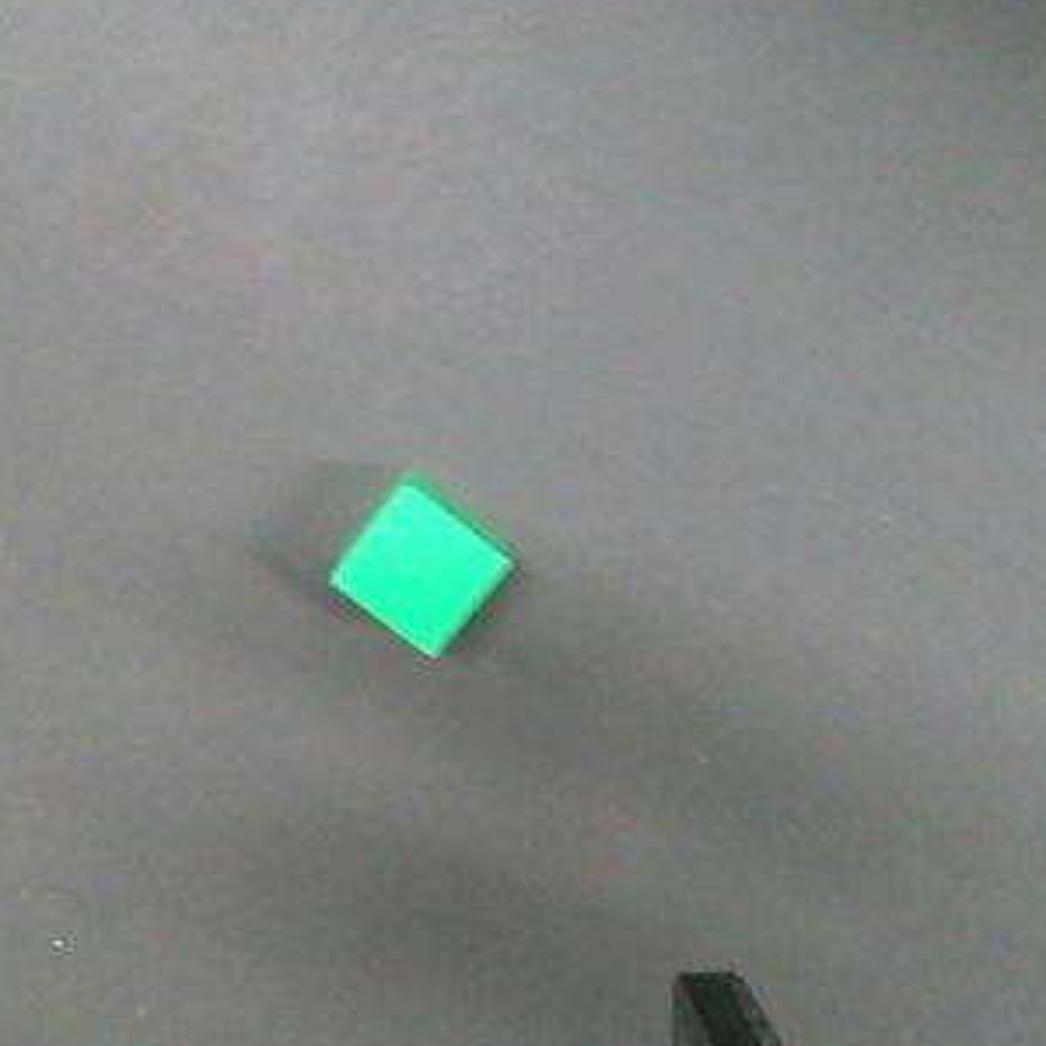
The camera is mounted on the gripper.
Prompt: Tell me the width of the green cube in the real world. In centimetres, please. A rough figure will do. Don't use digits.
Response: Four centimetres

